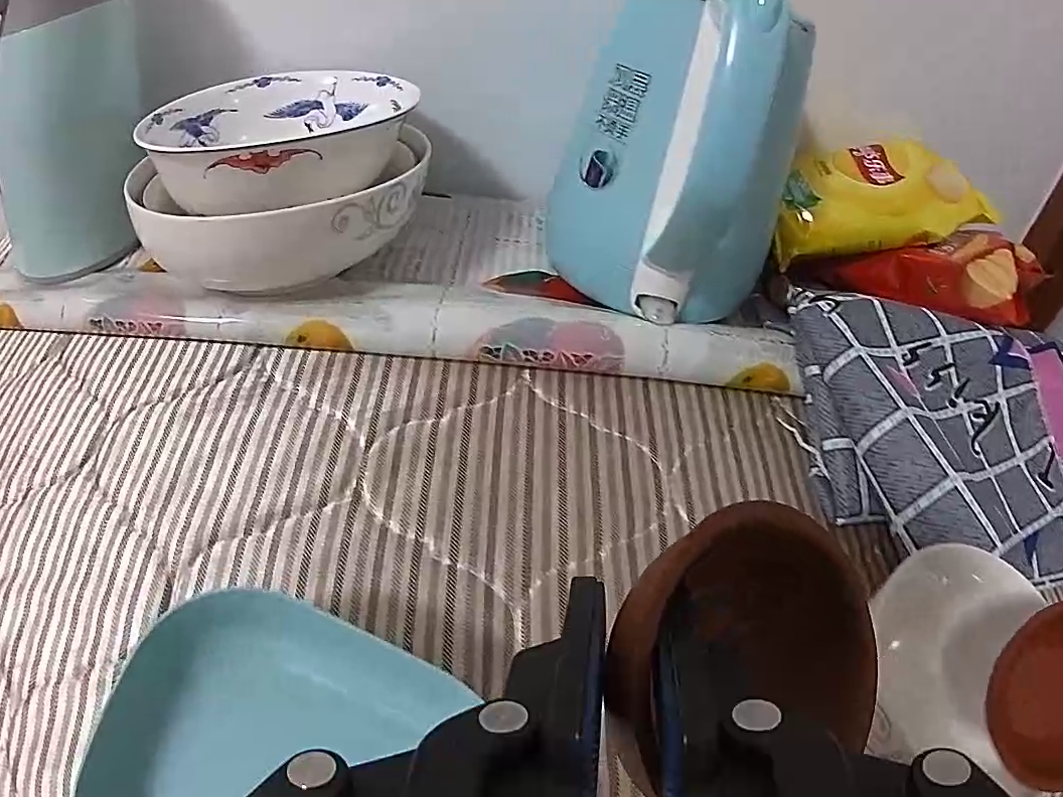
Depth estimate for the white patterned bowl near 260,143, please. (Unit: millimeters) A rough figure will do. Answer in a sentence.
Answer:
The distance between the lens and the white patterned bowl near 260,143 is 227 mm.
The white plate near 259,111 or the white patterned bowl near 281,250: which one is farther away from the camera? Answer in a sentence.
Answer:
Comparing how far the white plate near 259,111 and the white patterned bowl near 281,250 are from the camera, the farther is the white plate.
